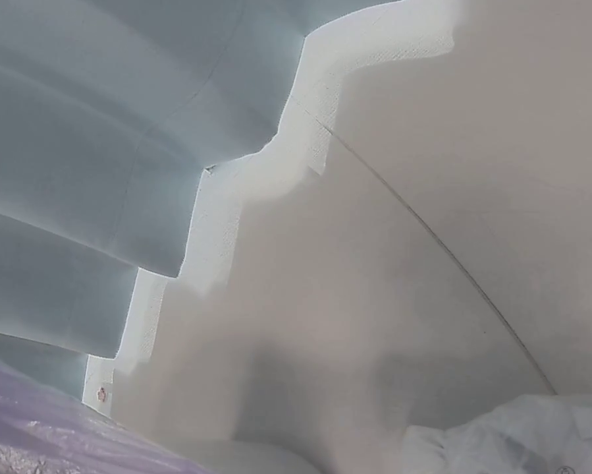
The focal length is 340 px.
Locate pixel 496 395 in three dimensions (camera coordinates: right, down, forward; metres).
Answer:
(0.111, 0.079, 0.157)

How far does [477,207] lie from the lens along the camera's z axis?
20.1 cm

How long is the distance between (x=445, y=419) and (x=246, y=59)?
0.311 metres

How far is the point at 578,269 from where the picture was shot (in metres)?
0.150

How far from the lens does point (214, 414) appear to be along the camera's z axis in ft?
0.955

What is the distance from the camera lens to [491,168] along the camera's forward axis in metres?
0.204

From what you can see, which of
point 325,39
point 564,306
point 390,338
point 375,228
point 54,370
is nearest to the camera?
point 564,306

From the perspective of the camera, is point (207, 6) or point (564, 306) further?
point (207, 6)

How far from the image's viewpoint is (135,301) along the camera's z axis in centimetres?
47.2

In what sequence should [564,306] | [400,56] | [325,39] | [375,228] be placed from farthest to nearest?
1. [325,39]
2. [400,56]
3. [375,228]
4. [564,306]

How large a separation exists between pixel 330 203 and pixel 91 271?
13.63 inches

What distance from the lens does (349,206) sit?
272 mm

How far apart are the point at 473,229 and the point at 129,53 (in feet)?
0.902

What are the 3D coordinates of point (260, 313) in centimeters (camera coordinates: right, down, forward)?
(-3.1, 6.7, 29.7)

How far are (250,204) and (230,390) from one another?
0.191 meters

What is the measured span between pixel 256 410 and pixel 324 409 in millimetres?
71

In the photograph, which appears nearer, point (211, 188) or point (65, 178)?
point (65, 178)

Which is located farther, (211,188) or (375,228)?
(211,188)

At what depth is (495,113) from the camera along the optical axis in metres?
0.215

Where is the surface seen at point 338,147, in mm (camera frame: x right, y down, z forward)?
(38, -79, 304)

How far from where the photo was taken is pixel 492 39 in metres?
0.235

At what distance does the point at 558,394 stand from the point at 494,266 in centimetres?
7.7

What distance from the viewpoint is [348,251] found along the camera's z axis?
257 millimetres
